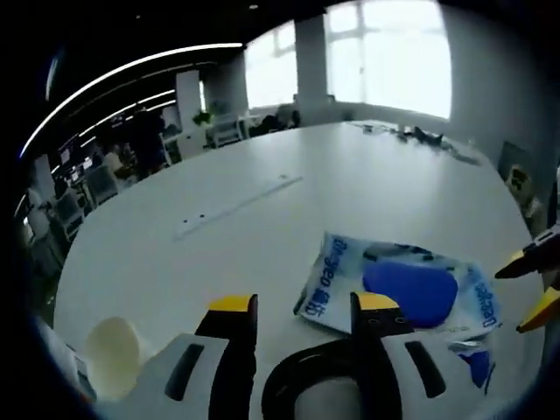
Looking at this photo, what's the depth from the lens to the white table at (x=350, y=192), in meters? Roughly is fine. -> That's 0.34 meters.
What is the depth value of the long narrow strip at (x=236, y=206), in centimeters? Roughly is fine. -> Roughly 32 centimeters.
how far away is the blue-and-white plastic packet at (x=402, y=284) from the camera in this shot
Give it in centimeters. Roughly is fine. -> It's about 15 centimeters away.
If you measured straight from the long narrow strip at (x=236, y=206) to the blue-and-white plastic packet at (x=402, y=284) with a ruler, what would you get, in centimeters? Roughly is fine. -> Roughly 29 centimeters.
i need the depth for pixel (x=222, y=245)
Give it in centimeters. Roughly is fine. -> About 24 centimeters.
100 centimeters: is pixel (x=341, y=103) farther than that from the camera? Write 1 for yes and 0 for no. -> 1
